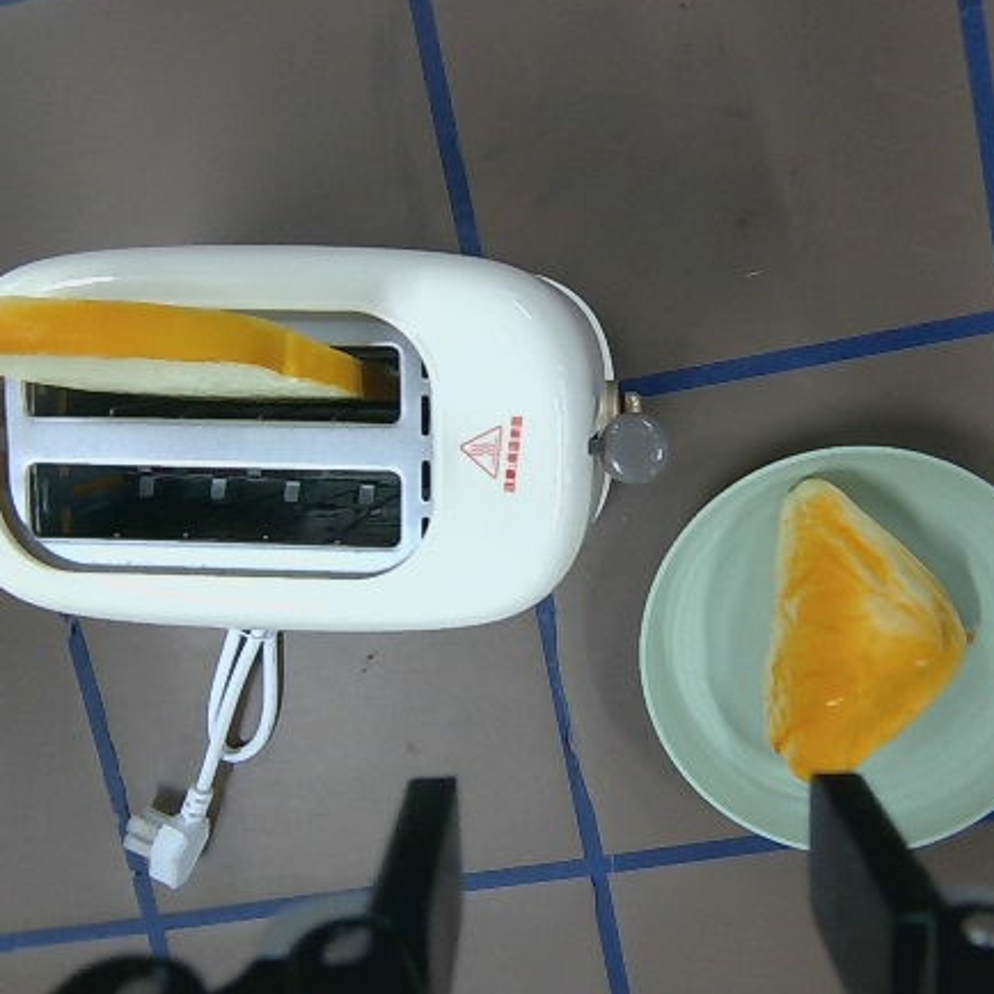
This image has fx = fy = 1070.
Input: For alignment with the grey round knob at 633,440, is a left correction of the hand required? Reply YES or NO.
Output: NO
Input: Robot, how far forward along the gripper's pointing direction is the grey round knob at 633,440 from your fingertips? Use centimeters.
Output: Something like 20.8 centimeters.
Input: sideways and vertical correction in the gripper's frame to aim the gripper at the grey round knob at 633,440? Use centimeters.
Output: The gripper should go 1.4 centimeters to the right and 3.7 centimeters up.
